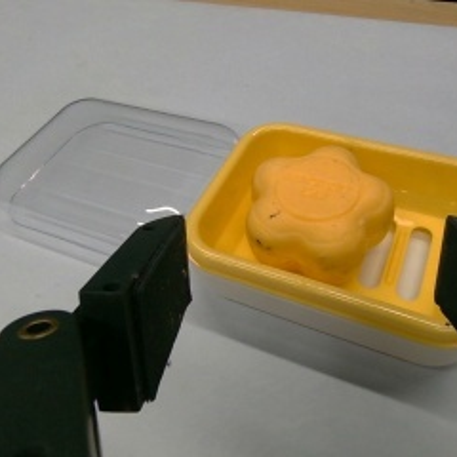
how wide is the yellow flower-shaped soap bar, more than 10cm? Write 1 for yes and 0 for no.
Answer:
0
